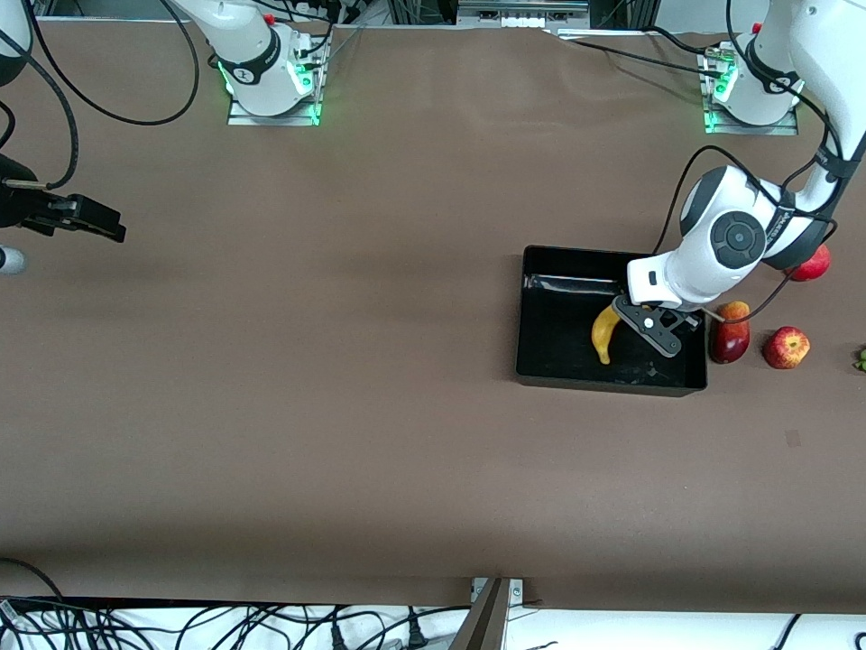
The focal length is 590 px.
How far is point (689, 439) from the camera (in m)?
1.046
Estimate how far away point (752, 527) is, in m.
0.994
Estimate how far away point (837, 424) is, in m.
1.051
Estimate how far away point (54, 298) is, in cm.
113.2
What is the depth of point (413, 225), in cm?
118.4
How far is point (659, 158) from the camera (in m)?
1.235
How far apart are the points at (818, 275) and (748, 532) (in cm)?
48.6
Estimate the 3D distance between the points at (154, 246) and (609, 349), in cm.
91.3
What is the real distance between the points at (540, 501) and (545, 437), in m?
0.110
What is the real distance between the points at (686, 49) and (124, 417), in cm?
136.2
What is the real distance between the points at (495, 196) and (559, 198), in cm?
13.1
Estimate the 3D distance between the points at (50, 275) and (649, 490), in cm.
120.7
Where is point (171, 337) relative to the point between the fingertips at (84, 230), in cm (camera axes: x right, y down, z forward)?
-9.7, 14.2, 36.3
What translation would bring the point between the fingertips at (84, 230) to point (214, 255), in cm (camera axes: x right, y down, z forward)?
-4.6, -1.9, 42.0
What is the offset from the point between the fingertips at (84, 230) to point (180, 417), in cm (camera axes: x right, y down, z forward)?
-5.2, 28.5, 31.3
